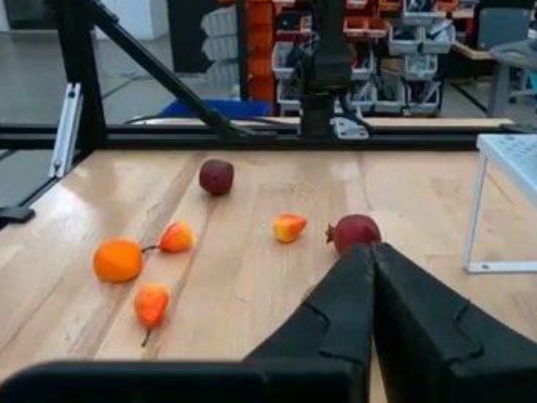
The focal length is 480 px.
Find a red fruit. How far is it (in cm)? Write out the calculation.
Location: (355, 230)
Edges: (327, 240), (375, 224)
Span in the image = sqrt((375 - 327)^2 + (240 - 224)^2) = 51 px
Actual span: about 5.3 cm
Depth = focal length * actual span / span in the image = 480 * 5.3 / 51 = 49.9 cm
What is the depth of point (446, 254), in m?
0.500
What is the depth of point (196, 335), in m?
0.385
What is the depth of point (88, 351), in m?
0.367
